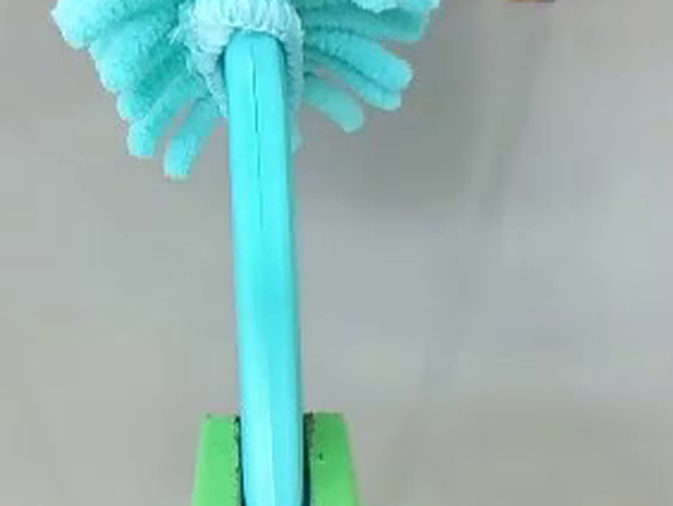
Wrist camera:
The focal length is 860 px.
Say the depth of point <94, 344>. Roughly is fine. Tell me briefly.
Point <94, 344> has a depth from the camera of 444 millimetres.
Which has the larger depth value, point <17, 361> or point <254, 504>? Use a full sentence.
Between point <17, 361> and point <254, 504>, the more distant from the lens is point <17, 361>.
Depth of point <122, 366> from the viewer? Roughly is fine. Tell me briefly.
The z-distance from the camera to point <122, 366> is 441 millimetres.
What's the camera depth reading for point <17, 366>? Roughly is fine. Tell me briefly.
The camera sees point <17, 366> at a depth of 452 millimetres.
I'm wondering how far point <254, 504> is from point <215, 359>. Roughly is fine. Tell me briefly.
Between point <215, 359> and point <254, 504>, the distance is 314 millimetres.
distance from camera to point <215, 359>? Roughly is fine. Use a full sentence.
The distance between the camera and point <215, 359> comes out to 432 millimetres.
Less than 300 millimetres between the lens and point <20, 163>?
no
